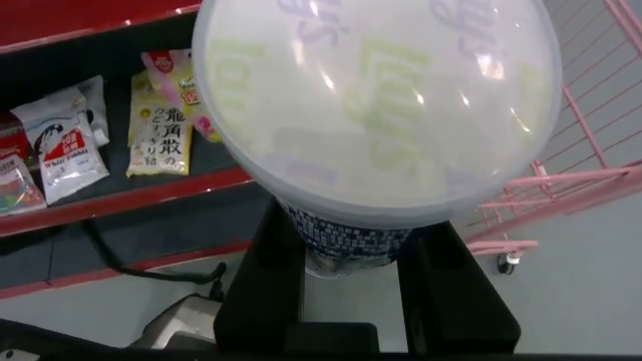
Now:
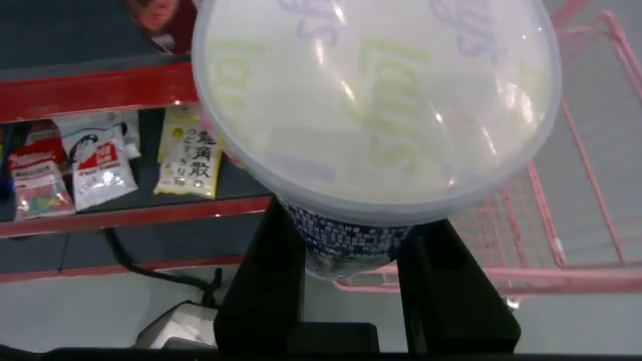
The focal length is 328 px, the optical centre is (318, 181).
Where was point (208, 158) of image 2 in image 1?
[178, 135]
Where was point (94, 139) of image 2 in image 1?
[59, 129]
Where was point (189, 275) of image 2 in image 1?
[181, 270]
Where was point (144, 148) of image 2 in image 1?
[113, 133]
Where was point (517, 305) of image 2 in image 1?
[517, 260]
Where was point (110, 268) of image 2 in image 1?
[99, 273]
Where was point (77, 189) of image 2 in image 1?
[46, 181]
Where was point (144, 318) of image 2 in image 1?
[140, 320]
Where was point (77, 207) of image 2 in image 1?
[48, 200]
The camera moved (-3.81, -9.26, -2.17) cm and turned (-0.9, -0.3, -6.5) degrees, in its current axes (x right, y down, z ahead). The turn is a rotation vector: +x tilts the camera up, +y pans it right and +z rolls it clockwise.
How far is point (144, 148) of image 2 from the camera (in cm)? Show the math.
Same point in image 1: (113, 133)
Lens distortion: small
Corrected for the turn = (113, 133) rotated by (0.9, 0.3, 6.5) degrees = (122, 105)
Parallax in y = 105 - 148 = -43 px
Pixels from centre = 105 - 181 = -76 px
Depth = (focal length * move down - pixels from centre * move ahead) / parallax = (328 * (-9.26) - (-76) * (-2.17)) / (-43) = (-3037.28 - 164.92) / (-43) = -3202.2 / (-43) = 74.5 cm
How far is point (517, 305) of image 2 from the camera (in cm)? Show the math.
Same point in image 1: (517, 260)
Lens distortion: small
Corrected for the turn = (517, 260) rotated by (0.9, 0.3, 6.5) degrees = (509, 277)
Parallax in y = 277 - 305 = -28 px
Pixels from centre = 277 - 181 = 96 px
Depth = (focal length * move down - pixels from centre * move ahead) / parallax = (328 * (-9.26) - 96 * (-2.17)) / (-28) = (-3037.28 - (-208.32)) / (-28) = -2828.96 / (-28) = 101.0 cm
